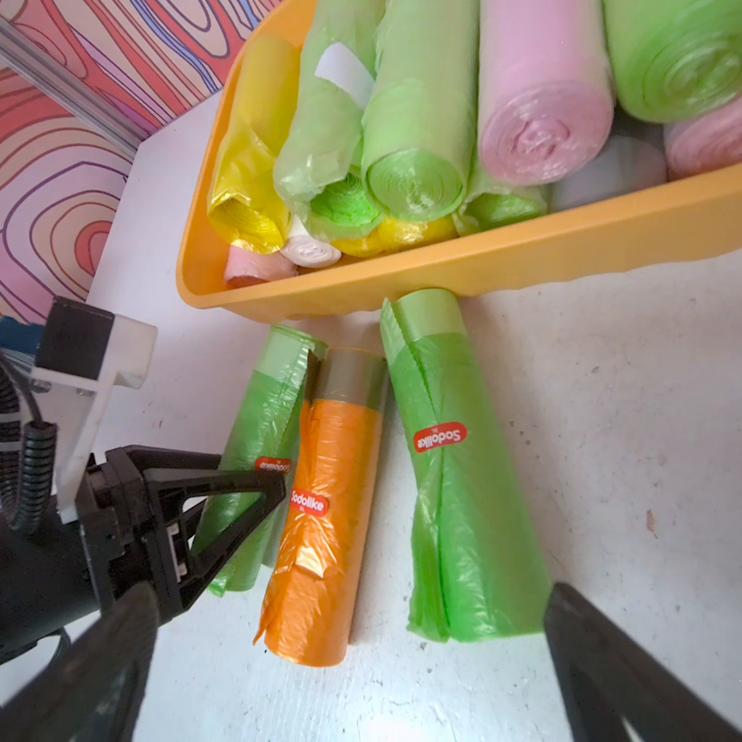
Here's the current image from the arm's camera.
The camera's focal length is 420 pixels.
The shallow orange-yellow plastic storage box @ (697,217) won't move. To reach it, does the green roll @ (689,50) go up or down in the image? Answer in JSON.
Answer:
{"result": "down"}
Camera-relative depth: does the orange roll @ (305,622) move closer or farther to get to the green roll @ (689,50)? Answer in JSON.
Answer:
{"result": "closer"}
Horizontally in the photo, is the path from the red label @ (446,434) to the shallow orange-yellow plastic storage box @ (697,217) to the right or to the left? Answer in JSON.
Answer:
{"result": "right"}
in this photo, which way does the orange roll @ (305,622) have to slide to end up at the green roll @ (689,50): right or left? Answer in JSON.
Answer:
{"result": "right"}
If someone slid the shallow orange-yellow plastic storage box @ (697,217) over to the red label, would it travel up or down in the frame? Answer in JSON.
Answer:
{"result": "down"}
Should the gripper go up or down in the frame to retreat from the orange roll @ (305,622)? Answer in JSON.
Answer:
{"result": "up"}
